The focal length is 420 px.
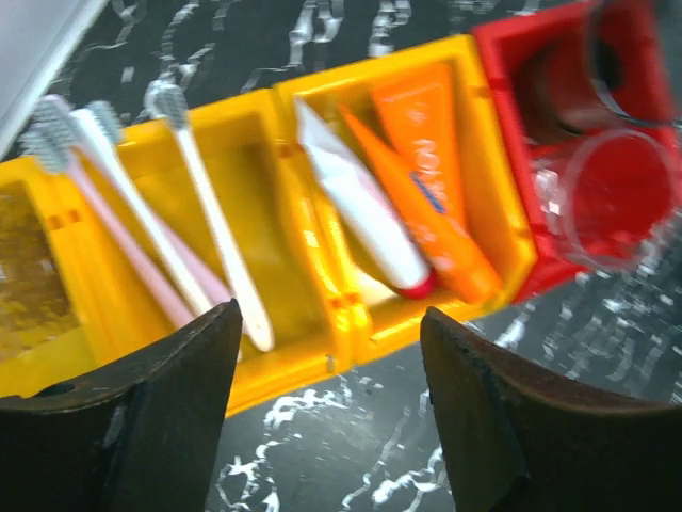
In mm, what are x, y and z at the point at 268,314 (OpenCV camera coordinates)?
(-47, 40, 300)

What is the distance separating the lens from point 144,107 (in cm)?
28.0

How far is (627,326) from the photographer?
361mm

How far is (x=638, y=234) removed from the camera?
30.3cm

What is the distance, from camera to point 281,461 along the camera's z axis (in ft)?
1.019

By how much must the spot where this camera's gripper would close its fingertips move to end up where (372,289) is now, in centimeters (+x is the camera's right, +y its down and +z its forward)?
(3.1, 0.4, 15.9)

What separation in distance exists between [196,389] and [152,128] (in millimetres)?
157

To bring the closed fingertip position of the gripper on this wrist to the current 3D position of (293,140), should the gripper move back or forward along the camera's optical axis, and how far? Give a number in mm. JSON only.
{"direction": "forward", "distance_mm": 73}

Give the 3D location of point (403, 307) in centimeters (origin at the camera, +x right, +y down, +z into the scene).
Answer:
(4.9, 3.4, 29.2)

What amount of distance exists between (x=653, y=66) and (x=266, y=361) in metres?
0.310

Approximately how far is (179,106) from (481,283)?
0.199m

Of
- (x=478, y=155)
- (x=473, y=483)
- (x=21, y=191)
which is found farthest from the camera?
(x=478, y=155)

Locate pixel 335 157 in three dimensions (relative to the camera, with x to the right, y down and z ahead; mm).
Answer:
(1, -52, 213)

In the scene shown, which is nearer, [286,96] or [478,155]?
[286,96]

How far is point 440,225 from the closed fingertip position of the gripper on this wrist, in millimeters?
126

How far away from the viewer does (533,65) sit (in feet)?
0.870

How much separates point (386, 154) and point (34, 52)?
0.776 ft

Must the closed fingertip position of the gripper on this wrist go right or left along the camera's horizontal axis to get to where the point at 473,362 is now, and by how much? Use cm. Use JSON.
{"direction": "right", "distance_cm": 3.2}

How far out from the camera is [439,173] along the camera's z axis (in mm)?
264

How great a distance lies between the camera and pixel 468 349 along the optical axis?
98 mm

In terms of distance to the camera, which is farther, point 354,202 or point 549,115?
point 549,115

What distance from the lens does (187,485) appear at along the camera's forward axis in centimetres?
9.5

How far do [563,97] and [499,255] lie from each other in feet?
0.329

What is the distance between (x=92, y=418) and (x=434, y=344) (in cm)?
9.0

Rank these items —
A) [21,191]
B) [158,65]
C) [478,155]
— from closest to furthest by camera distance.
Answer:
[21,191] < [478,155] < [158,65]

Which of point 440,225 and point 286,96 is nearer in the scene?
point 286,96

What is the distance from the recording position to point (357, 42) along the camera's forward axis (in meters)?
0.305
